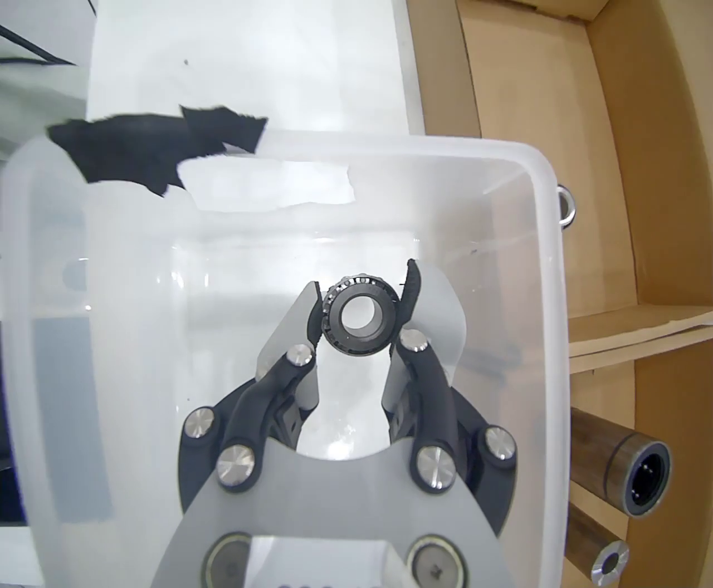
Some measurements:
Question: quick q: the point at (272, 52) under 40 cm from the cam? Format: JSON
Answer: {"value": true}

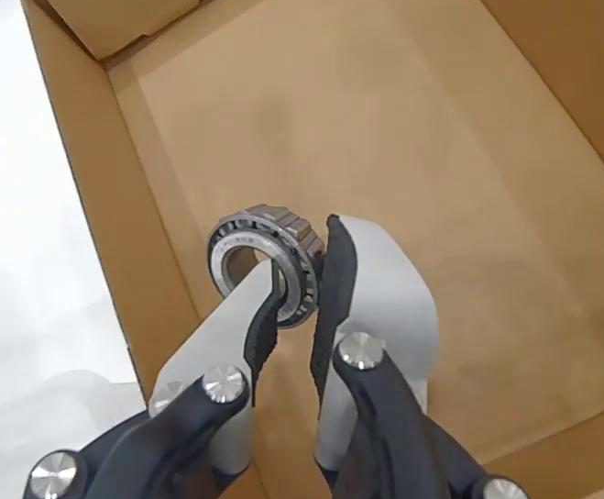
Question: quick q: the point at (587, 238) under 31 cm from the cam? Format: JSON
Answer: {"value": true}

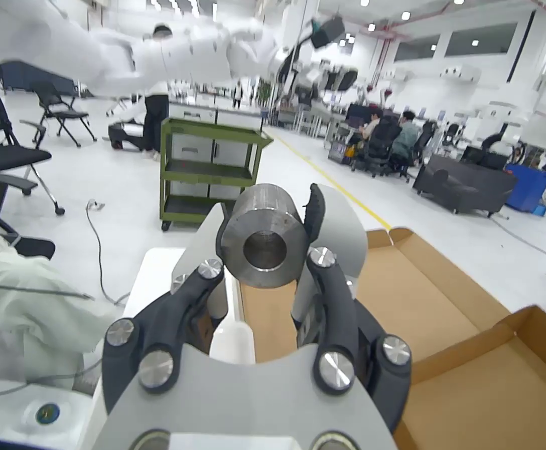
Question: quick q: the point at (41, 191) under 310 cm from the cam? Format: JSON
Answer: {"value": true}

